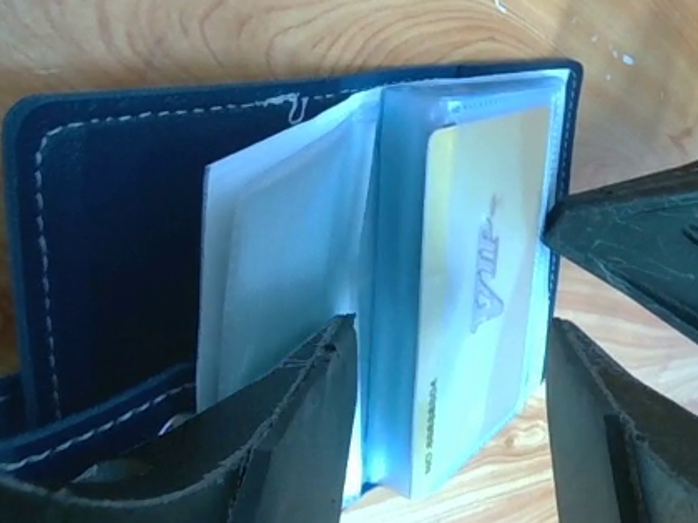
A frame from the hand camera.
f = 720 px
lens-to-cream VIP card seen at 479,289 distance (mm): 163
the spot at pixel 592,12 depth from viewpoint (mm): 200
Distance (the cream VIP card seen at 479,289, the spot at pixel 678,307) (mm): 65
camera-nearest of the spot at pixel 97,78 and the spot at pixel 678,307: spot at pixel 97,78
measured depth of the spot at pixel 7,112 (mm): 102
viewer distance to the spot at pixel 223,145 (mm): 122
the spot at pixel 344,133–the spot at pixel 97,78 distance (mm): 43
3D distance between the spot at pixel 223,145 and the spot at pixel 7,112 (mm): 32
